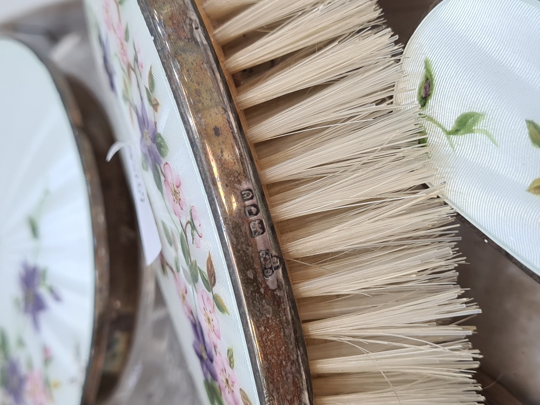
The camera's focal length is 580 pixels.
quick q: the paper price tag under 23 centimetres from the cam? Yes or no? -> yes
Guess how far the surface at [191, 96] is from the lens. I need it in cm. A rough figure will do. Write numbers in words. -> eight centimetres
How far into the scene is the surface at [66, 107], counting from the camera in cm? A rough figure will do. Write numbers in words. -> thirteen centimetres
Looking at this photo, what's the depth of the surface at [308, 264] in cm? A rough figure will do. Write numbers in words. -> nine centimetres
